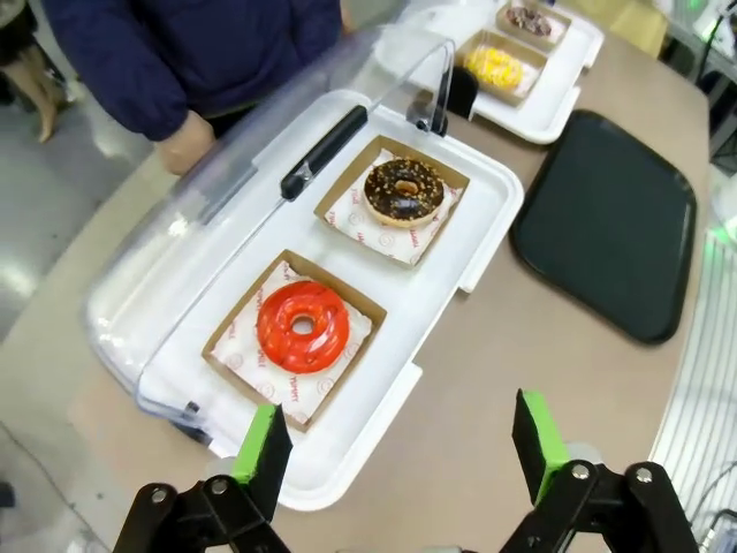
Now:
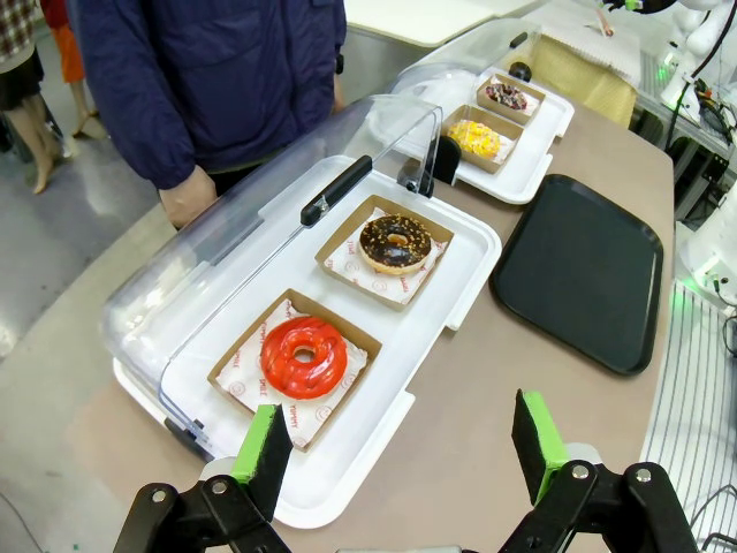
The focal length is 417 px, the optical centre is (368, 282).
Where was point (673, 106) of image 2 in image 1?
[705, 38]
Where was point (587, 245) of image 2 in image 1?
[617, 192]
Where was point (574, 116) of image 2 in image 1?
[602, 45]
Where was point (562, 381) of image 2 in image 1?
[583, 349]
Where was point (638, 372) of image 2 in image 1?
[664, 340]
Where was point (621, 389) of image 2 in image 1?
[645, 359]
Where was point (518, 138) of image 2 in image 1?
[543, 68]
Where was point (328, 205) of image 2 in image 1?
[312, 174]
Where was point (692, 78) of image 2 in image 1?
[727, 12]
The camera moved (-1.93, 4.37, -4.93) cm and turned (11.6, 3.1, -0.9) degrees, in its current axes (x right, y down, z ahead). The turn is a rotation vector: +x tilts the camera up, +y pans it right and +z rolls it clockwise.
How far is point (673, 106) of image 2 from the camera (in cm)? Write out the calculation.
In image 1: (705, 38)
Lens distortion: too large to triangulate
Depth ≈ 121.3 cm
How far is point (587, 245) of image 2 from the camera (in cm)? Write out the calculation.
In image 1: (617, 192)
Lens distortion: too large to triangulate
Depth ≈ 61.2 cm
